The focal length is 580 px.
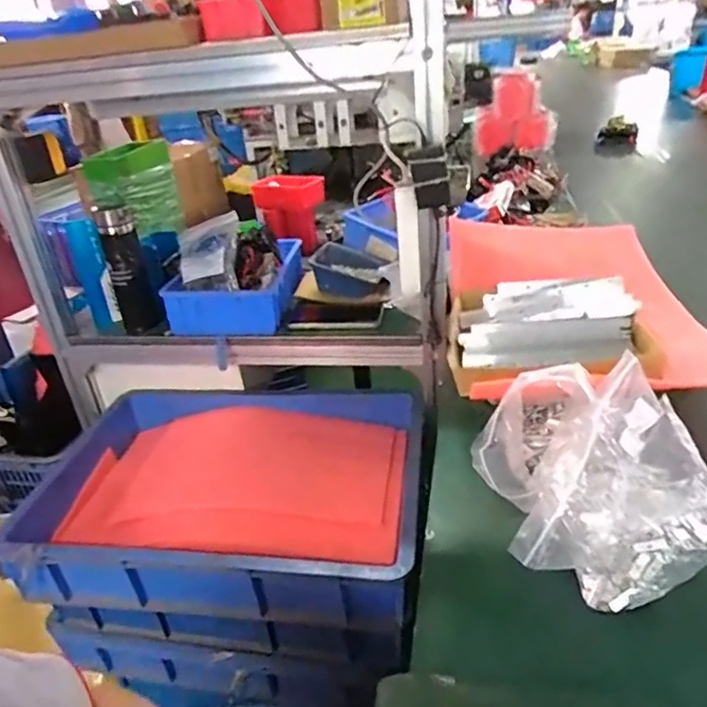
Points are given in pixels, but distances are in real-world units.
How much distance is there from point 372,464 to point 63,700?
70.6 centimetres

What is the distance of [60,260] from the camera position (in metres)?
1.07

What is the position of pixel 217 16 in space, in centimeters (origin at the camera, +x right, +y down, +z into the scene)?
(-17.9, -44.6, 75.8)

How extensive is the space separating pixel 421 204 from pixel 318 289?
35.8 centimetres

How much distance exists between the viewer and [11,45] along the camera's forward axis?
745 millimetres

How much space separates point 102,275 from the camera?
1.02 m

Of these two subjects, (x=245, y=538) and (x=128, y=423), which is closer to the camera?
(x=245, y=538)

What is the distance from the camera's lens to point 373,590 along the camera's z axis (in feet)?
2.44

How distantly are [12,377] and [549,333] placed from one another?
121.2 cm

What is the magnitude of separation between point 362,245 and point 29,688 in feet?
3.38

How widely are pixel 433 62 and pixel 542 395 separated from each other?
1.498 ft

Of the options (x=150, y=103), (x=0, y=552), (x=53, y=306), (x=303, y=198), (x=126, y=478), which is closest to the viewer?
(x=0, y=552)

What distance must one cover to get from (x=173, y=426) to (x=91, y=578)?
14.41 inches

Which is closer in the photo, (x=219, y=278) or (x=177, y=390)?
(x=219, y=278)

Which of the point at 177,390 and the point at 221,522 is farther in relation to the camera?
the point at 177,390

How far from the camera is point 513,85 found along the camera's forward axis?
2134 millimetres

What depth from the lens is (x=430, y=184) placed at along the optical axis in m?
0.82

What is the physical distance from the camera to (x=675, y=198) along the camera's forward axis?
2.40 m

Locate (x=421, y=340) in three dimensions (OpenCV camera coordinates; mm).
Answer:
(116, -22, 980)

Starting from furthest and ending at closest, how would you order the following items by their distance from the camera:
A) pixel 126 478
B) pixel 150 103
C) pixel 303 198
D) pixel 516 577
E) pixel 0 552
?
pixel 303 198, pixel 126 478, pixel 150 103, pixel 0 552, pixel 516 577

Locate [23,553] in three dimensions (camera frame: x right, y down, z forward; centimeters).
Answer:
(-44.6, 27.0, 78.0)

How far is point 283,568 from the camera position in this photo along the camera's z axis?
73.7 cm

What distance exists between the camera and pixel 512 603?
20.00 inches
